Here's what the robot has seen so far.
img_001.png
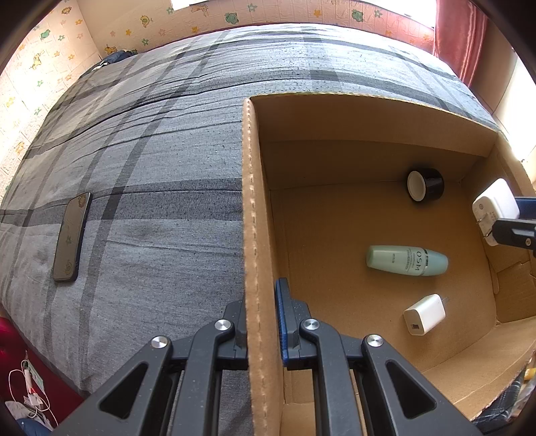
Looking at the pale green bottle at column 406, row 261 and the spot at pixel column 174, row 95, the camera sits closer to the pale green bottle at column 406, row 261.
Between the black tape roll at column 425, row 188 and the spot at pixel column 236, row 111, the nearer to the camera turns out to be the black tape roll at column 425, row 188.
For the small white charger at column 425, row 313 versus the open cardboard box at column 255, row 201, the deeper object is the small white charger.
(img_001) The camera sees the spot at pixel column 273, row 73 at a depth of 33.0 centimeters.
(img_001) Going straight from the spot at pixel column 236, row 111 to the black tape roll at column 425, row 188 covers 28.4 centimeters.
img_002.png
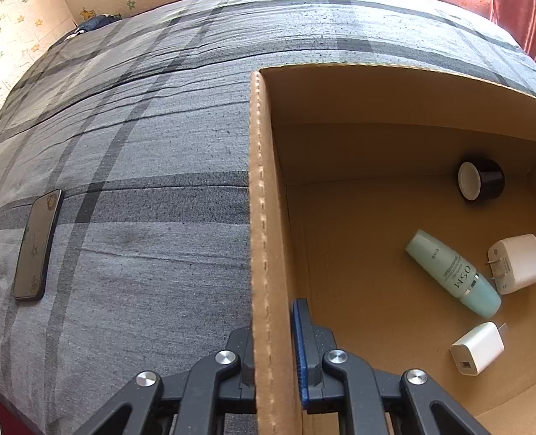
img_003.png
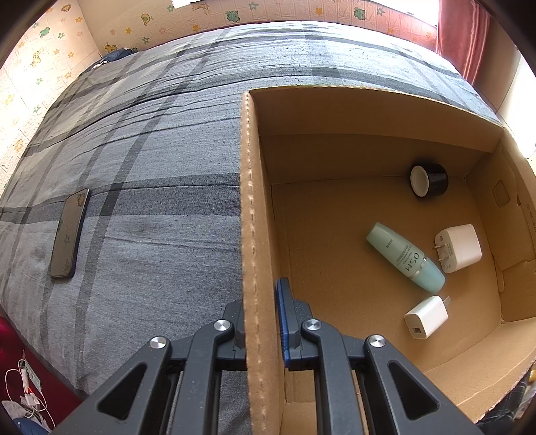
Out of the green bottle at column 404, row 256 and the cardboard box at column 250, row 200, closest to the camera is the cardboard box.
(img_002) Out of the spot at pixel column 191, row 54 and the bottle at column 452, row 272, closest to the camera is the bottle at column 452, row 272.
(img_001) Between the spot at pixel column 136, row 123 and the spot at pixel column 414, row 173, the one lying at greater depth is the spot at pixel column 136, row 123.
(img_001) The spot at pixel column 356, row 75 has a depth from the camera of 31.5 centimeters.
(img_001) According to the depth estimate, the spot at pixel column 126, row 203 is 23.0 centimeters from the camera.
